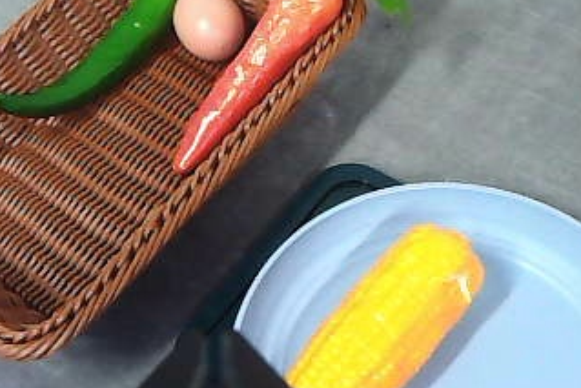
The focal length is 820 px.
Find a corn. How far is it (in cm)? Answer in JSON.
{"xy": [403, 306], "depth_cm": 36.4}
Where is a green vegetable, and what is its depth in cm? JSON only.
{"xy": [144, 22], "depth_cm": 53.3}
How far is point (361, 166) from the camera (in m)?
0.47
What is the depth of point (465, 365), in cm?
38.9
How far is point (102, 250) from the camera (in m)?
0.47
